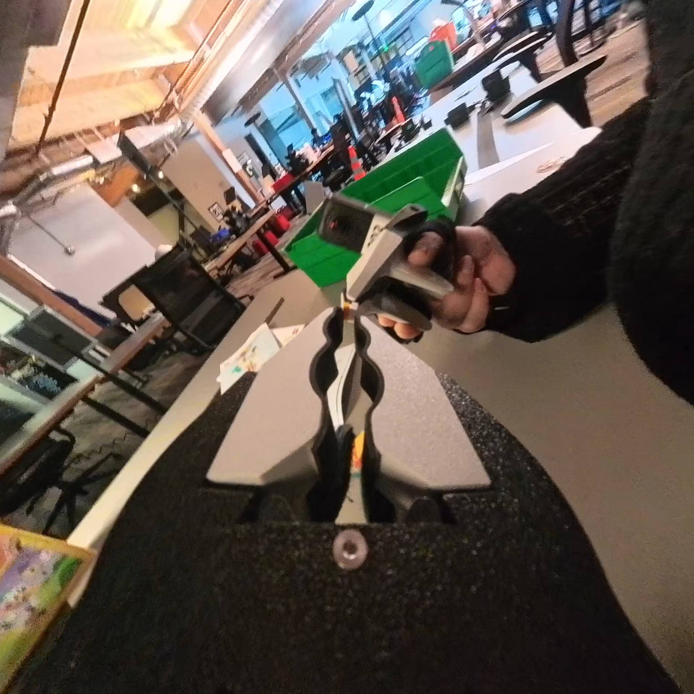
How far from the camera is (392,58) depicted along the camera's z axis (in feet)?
14.93

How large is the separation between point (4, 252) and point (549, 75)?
7.31 metres

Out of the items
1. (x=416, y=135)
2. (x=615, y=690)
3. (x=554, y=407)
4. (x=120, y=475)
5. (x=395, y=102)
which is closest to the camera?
(x=615, y=690)

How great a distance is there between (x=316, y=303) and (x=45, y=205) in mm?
7045

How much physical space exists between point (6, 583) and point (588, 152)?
69.4 centimetres

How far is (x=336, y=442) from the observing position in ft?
0.89

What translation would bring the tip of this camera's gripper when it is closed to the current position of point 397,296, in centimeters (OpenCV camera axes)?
(3.6, -2.1, 5.7)

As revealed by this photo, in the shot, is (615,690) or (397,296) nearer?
(615,690)

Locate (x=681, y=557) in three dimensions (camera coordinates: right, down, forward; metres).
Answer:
(0.143, 0.090, 0.125)

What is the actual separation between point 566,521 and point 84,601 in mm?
87

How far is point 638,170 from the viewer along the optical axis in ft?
0.41

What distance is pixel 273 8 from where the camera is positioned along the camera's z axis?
433.0 cm

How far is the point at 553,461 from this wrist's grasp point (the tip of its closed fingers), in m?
0.15

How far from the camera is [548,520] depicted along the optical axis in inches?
2.27

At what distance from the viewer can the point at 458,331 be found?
28.2cm

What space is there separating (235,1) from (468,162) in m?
6.42

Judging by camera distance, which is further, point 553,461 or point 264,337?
point 264,337

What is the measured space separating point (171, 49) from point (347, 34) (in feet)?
9.26

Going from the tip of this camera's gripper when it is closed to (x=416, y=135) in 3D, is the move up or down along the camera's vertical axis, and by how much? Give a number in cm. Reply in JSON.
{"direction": "up", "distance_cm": 122.5}

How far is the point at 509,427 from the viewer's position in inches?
7.87

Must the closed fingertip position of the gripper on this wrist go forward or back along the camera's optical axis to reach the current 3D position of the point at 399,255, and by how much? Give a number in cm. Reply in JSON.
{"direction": "forward", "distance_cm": 3.5}

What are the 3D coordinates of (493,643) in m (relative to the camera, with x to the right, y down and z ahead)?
(0.020, 0.041, 0.040)

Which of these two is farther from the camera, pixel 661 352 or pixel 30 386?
pixel 30 386

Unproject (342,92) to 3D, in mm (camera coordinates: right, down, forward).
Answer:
(-26, -1361, 1559)

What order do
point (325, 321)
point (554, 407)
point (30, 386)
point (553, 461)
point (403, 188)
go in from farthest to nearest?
1. point (30, 386)
2. point (403, 188)
3. point (554, 407)
4. point (553, 461)
5. point (325, 321)

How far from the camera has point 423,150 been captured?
0.52 meters

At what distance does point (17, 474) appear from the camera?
1979mm
